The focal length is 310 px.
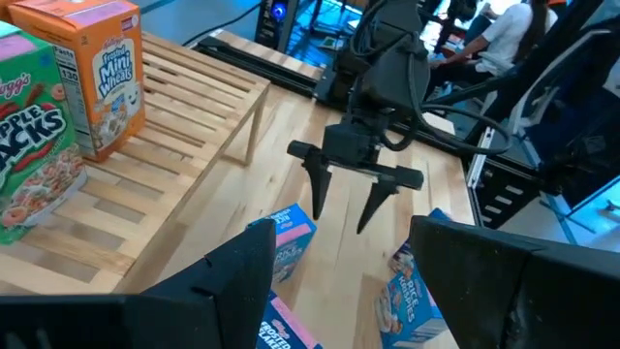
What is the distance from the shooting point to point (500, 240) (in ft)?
0.23

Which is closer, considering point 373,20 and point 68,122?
point 68,122

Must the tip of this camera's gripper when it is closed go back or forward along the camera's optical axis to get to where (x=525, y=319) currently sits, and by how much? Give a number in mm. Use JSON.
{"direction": "back", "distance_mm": 53}

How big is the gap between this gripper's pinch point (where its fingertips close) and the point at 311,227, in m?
0.26

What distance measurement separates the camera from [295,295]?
0.44 m

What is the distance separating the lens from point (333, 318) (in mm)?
433

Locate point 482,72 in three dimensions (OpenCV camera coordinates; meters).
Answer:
(1.121, -0.695, 2.052)

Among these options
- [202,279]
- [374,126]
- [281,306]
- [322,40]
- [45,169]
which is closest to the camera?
[202,279]

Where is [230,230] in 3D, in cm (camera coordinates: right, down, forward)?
(-12.7, 8.1, 47.9)

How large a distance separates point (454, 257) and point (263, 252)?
0.165 ft

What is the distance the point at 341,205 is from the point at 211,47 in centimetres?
52.7

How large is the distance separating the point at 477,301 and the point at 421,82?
30.9cm

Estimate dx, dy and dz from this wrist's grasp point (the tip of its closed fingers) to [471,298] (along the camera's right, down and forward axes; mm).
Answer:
(27, 9, -37)

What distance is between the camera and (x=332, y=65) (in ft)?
2.56

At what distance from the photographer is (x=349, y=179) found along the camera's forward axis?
2.113 ft

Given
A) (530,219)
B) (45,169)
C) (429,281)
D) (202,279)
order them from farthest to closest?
(530,219)
(45,169)
(429,281)
(202,279)

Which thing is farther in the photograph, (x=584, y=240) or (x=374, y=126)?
(x=584, y=240)

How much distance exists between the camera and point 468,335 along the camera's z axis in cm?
7.5

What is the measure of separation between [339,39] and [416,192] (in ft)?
7.24

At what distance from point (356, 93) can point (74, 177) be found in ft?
0.96

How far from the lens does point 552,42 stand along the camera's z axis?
0.65 m

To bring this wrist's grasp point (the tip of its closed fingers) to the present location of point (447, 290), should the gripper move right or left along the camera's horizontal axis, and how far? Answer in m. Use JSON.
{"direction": "right", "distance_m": 0.026}

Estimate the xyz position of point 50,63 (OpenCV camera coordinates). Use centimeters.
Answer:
(-15.8, -6.9, 18.6)

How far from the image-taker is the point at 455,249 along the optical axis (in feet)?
0.26

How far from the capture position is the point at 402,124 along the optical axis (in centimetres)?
82.7

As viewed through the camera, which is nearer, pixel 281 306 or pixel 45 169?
pixel 45 169

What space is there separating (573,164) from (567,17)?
1.383 feet
